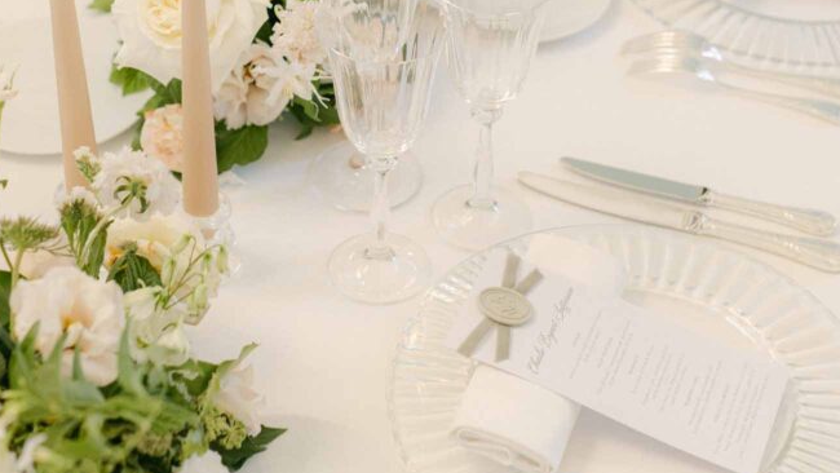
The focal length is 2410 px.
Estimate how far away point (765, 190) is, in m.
1.484
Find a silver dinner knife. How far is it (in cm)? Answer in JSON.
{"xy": [695, 224], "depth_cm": 144.8}
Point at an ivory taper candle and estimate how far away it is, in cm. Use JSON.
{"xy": [62, 3], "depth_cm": 133.3}
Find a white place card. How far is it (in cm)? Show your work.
Location: (640, 371)
Opposite edges: (468, 304), (773, 424)
Span in pixels = sqrt((773 - 468)^2 + (424 - 304)^2) = 328 px
True span ≈ 17.9 cm
Distance from the camera = focal length * true span / span in pixels = 2410 * 17.9 / 328 = 131.5 cm
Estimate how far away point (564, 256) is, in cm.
138.3
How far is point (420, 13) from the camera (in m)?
1.388
